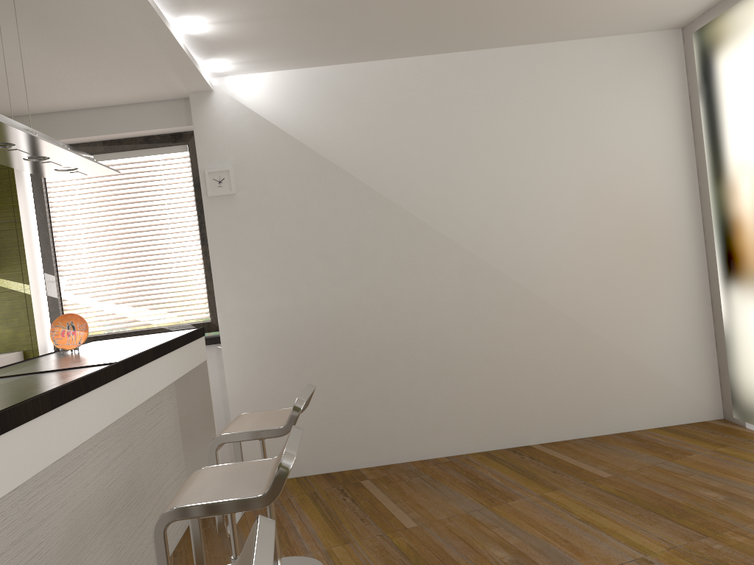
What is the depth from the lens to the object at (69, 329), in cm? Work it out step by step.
Opposite edges: (49, 332), (88, 332)
Real span across the line of sight ≈ 19.1 cm
Span in pixels = 88 - 49 = 39 px
Focal length ≈ 650 px
Distance = focal length × real span / span in pixels = 650 × 19.1 / 39 = 318.3 cm
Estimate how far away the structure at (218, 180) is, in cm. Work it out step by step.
Opposite edges: (206, 183), (234, 179)
Real span across the line of sight ≈ 19.1 cm
Span in pixels = √((234 - 206)² + (183 - 179)²) = 28 px
Distance = focal length × real span / span in pixels = 650 × 19.1 / 28 = 443.4 cm
